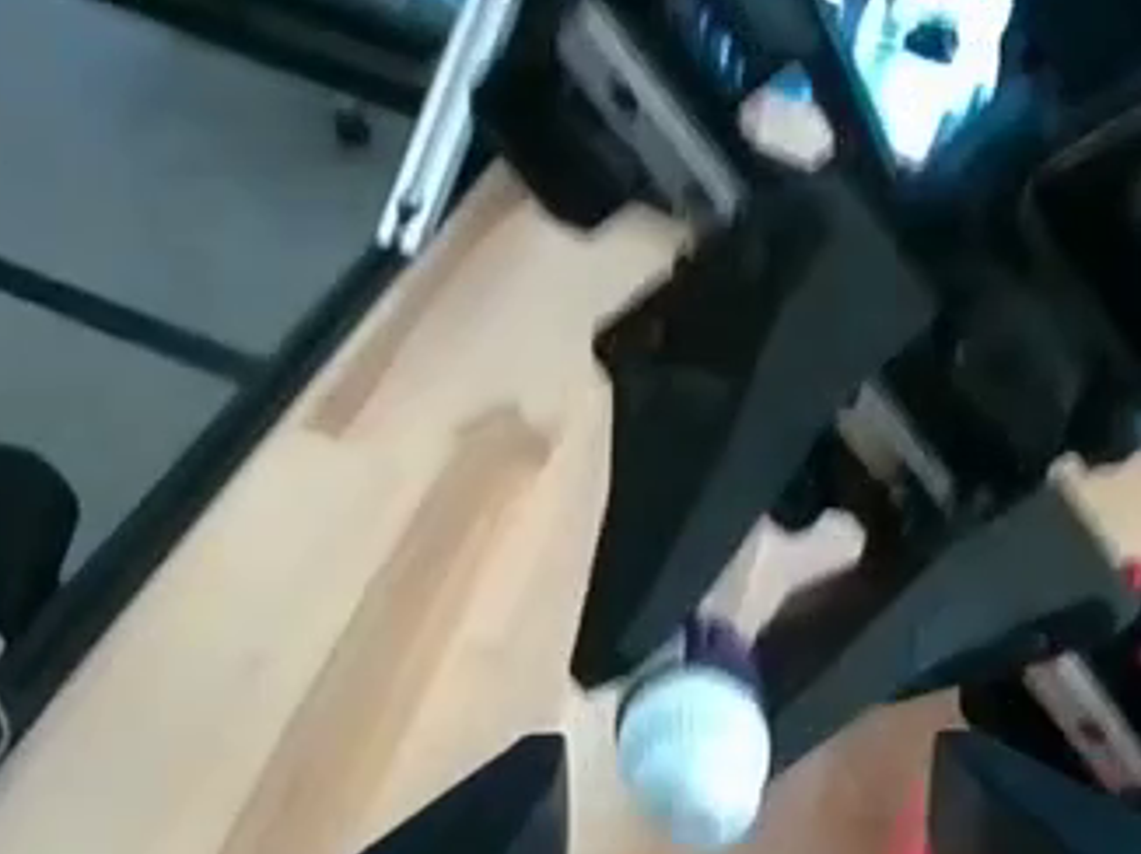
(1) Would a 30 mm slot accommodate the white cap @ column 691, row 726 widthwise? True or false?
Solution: True.
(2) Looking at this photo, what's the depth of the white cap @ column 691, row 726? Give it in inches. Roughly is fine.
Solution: 5 in.
